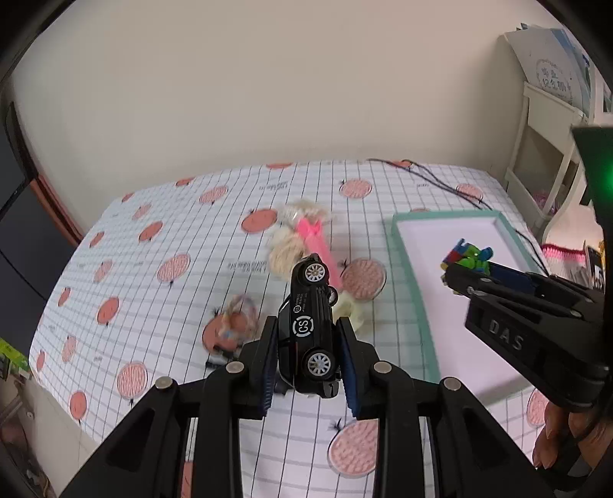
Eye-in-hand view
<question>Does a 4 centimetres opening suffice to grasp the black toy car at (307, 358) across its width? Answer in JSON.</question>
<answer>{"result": true}</answer>
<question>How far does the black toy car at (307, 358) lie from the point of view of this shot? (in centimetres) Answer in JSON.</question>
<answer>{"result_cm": 9.5}</answer>
